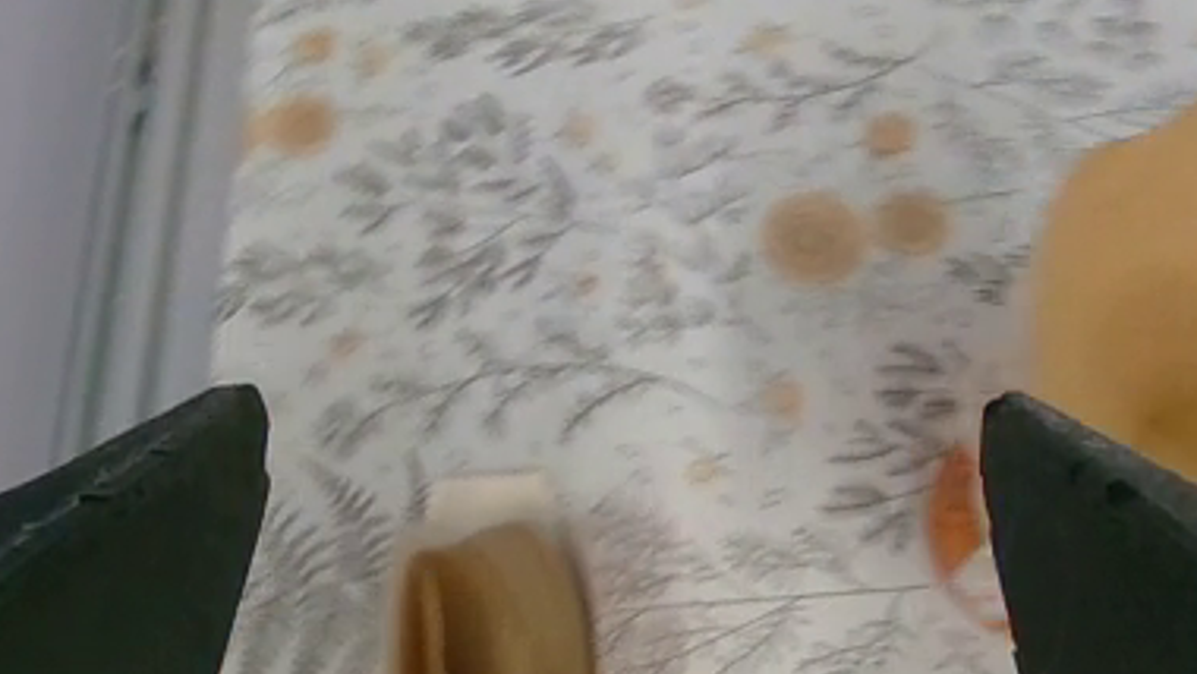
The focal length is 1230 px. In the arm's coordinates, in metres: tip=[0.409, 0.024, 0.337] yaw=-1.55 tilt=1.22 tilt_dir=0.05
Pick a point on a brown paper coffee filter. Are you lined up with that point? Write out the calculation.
Brown paper coffee filter: at (496, 606)
Spot straight below the gripper: (690, 609)
Gap right in the picture: about -0.061 m
Gap up in the picture: about -0.004 m
Picture right, in the arm's axes = (cos(yaw), sin(yaw)) = (cos(-1.55), sin(-1.55)) = (0.021, -1.000)
Picture up, in the arm's axes = (-sin(yaw), cos(yaw)) = (1.000, 0.021)
Move = gap right * picture right + gap up * picture up = -0.061 * (0.021, -1.000) + (-0.004) * (1.000, 0.021) = (-0.005, 0.061) m
Target = tip + move = (0.409, 0.024) + (-0.005, 0.061) = (0.404, 0.085) m
Length of the move = sqrt((-0.005)^2 + 0.061^2) = 0.061 m
Lined up (within 0.02 m)? 0.061 >= 0.02, so no
